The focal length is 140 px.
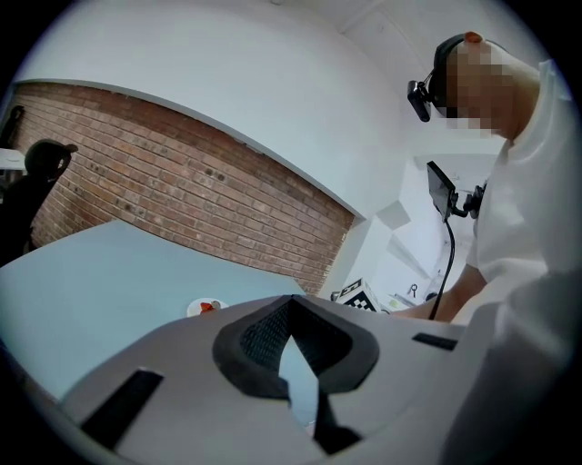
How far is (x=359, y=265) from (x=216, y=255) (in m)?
1.058

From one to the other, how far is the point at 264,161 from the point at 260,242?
506 millimetres

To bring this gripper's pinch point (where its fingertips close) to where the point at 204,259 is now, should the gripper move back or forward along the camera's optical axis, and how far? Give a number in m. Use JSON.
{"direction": "forward", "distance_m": 0.558}

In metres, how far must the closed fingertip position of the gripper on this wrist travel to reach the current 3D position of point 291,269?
0.929

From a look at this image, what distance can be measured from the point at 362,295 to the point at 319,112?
96.2 centimetres

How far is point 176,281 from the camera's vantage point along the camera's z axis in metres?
0.413

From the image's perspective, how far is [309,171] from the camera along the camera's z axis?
0.744 metres

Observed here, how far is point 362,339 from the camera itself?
5.0 centimetres

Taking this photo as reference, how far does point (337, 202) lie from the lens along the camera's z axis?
961mm

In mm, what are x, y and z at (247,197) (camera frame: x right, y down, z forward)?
(-250, -195, 771)

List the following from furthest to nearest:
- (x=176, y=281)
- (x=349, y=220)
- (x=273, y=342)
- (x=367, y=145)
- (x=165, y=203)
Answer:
(x=349, y=220) > (x=367, y=145) > (x=165, y=203) > (x=176, y=281) > (x=273, y=342)

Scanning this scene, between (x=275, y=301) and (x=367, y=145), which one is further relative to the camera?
(x=367, y=145)

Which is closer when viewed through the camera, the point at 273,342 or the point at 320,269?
the point at 273,342

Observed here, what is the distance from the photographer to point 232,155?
0.679 meters

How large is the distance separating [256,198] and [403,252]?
2188 millimetres

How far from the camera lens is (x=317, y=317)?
76 mm

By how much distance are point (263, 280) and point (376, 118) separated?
156.6cm

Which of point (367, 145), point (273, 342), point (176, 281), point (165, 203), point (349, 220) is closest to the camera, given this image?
point (273, 342)

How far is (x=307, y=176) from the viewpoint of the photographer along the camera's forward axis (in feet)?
2.542

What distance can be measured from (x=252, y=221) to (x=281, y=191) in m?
0.261

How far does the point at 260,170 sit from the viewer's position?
76.3cm

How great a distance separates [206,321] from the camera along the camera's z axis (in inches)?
2.50

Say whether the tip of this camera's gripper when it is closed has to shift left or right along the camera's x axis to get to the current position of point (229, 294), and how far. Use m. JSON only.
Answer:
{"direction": "left", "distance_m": 0.262}

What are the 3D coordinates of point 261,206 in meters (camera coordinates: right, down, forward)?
(-0.177, -0.148, 0.817)

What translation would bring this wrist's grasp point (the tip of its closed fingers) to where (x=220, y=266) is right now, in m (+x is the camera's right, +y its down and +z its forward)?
(-0.389, 0.142, 0.579)

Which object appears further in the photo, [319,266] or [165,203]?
[319,266]

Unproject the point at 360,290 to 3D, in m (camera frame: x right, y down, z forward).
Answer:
(0.123, 0.105, 0.216)
